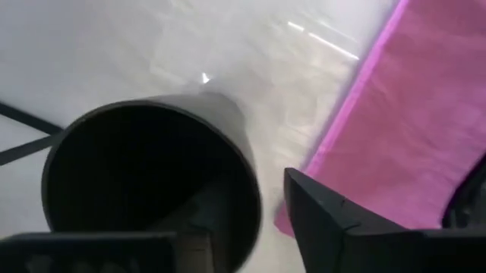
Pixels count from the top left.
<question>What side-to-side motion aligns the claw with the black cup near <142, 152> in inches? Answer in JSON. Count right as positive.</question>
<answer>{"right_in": -2.8}</answer>
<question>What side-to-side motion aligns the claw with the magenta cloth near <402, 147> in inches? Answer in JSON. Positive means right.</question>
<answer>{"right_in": 4.6}</answer>
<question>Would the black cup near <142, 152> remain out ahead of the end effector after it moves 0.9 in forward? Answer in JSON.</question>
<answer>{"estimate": true}</answer>
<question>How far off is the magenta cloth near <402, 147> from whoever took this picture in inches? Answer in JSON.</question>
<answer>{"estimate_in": 7.7}</answer>
